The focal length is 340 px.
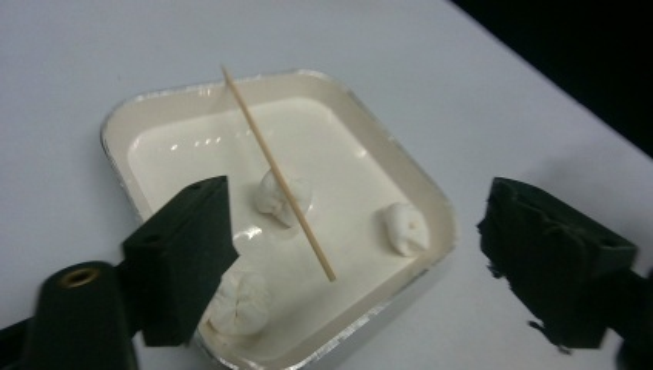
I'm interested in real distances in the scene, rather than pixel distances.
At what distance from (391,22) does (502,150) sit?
0.187m

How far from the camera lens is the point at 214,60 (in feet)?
0.772

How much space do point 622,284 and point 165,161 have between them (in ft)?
0.591

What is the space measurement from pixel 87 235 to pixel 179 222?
0.333 ft

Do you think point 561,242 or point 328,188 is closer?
point 561,242

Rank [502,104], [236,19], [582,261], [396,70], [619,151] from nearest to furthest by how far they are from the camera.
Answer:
[582,261]
[236,19]
[396,70]
[502,104]
[619,151]

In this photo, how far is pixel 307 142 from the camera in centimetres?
21.4

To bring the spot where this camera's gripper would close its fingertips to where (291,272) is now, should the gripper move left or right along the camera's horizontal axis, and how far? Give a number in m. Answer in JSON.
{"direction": "left", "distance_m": 0.026}

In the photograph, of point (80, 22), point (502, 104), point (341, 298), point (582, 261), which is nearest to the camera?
point (582, 261)

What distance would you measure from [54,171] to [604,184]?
1.363 ft

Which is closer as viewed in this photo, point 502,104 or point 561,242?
point 561,242

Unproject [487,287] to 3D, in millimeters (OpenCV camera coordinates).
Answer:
(93, 59, 193)

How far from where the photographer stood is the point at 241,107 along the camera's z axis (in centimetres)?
20.9

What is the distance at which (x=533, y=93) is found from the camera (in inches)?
14.90

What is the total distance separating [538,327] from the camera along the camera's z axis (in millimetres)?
187

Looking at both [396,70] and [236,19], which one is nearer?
[236,19]

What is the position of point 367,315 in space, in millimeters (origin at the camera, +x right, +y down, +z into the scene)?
(17, 55, 143)

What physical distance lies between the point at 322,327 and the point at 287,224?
0.053 metres

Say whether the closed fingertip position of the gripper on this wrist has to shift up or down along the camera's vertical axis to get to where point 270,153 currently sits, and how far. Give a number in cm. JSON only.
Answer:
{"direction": "up", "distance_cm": 2.5}

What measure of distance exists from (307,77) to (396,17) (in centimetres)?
20.9

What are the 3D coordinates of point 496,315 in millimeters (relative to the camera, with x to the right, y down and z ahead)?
(94, 72, 183)

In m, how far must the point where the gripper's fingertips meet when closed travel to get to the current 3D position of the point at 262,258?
0.066

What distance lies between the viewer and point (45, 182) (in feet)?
0.488

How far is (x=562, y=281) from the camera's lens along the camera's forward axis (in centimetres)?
6.8

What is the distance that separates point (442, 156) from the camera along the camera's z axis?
0.829 ft

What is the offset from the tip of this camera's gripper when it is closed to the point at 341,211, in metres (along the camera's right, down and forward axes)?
(-0.001, 0.008, 0.076)

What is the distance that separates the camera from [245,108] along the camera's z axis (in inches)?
7.83
